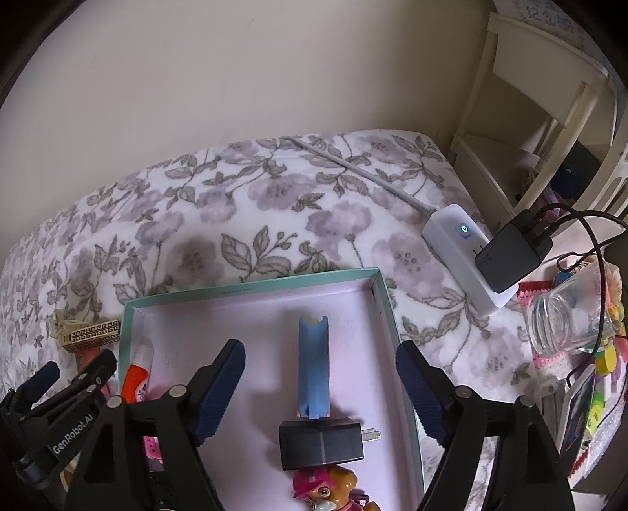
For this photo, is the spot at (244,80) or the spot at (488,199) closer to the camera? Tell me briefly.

The spot at (244,80), I think.

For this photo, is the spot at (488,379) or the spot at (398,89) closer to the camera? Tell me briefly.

The spot at (488,379), I think.

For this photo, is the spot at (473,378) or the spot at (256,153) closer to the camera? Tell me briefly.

The spot at (473,378), I think.

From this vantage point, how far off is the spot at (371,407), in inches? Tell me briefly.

It's roughly 6.5 inches from the lens.

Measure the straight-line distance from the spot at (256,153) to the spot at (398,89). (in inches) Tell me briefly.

Just about 9.9 inches.

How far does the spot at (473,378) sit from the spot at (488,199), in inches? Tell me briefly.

That's roughly 11.1 inches.

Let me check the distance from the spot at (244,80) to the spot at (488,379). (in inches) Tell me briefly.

Estimated: 18.3 inches.

